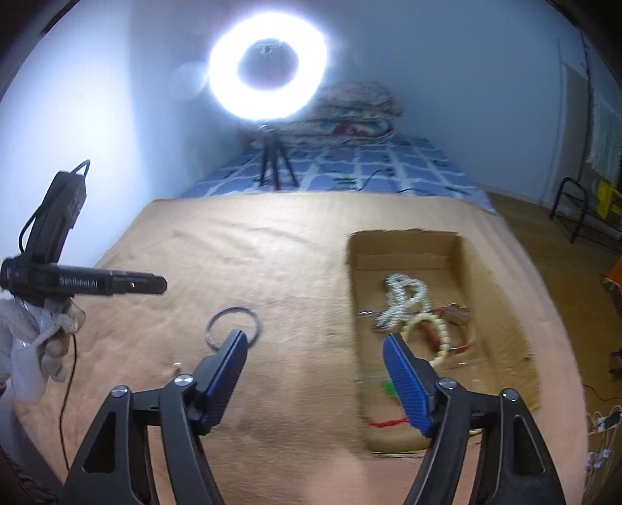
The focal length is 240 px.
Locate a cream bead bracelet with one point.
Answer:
(428, 336)

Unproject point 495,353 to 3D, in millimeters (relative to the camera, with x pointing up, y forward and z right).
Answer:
(-92, 196, 202)

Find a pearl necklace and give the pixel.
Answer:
[404,301]

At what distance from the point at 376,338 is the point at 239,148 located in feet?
3.785

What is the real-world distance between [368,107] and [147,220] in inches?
37.36

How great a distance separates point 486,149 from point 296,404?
184.0 cm

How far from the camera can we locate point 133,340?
26.5cm

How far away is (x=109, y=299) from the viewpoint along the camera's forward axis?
330 millimetres

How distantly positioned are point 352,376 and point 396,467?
4.23 inches

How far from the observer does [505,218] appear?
109.1 cm

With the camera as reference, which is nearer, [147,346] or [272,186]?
[147,346]

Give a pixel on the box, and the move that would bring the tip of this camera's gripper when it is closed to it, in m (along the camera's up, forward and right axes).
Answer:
(498,330), offset (-0.030, 0.070, 0.203)

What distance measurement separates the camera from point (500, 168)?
48.21 inches

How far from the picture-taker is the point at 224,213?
517 millimetres

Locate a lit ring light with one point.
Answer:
(268, 68)

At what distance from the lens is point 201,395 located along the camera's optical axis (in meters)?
0.065

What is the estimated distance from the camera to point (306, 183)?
0.650 meters

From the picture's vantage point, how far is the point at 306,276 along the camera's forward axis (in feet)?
1.124

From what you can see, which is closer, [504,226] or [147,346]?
[147,346]

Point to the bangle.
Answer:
[232, 326]

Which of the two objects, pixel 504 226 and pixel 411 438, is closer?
pixel 411 438

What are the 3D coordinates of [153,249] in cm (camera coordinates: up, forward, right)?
(4.4, 43.6, -34.5)
